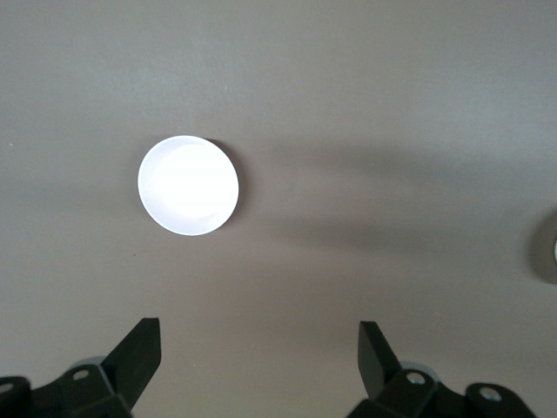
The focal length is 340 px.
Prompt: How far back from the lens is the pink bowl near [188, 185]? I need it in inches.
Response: Looks like 17.4 in.

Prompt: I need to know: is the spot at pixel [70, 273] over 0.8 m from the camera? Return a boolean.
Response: False

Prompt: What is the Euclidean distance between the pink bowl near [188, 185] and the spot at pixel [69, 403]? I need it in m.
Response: Around 0.364 m, point to point.

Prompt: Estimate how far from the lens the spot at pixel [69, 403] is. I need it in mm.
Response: 94 mm, roughly.

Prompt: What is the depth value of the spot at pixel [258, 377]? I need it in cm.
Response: It's roughly 52.0 cm from the lens.

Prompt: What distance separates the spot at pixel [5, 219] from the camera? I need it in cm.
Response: Maybe 45.9 cm.

